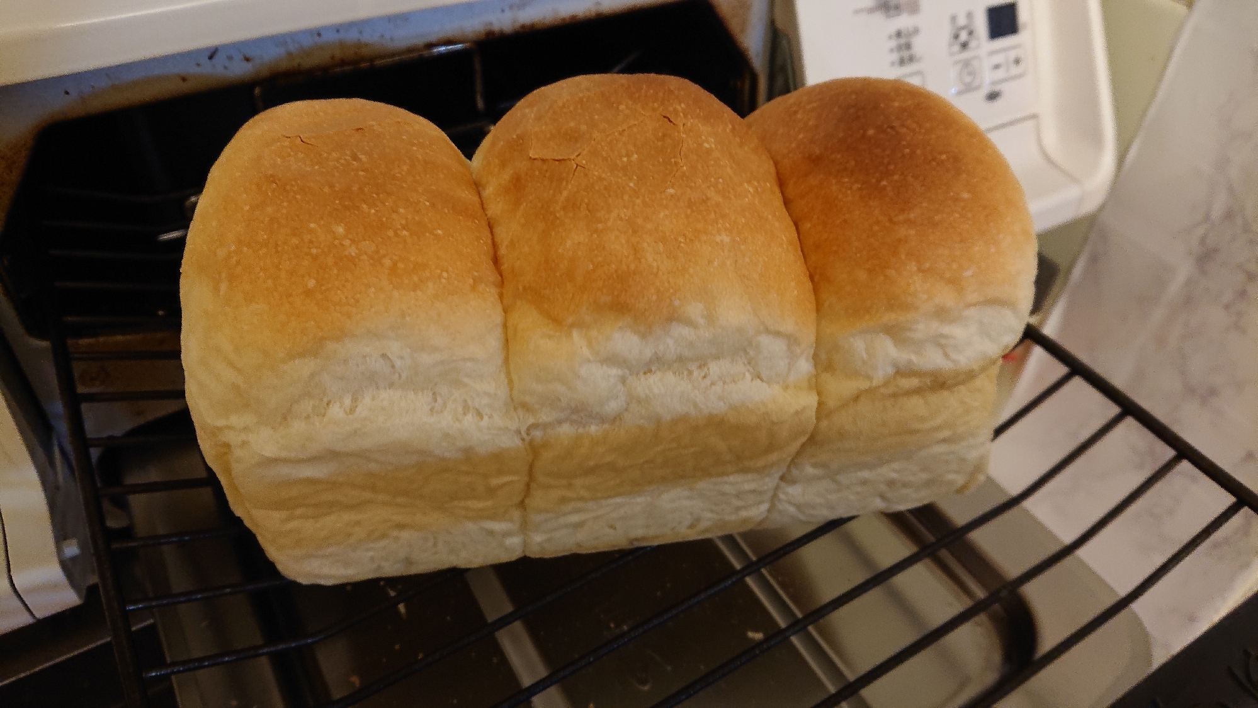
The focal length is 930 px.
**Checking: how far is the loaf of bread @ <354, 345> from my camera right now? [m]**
0.230 m, roughly.

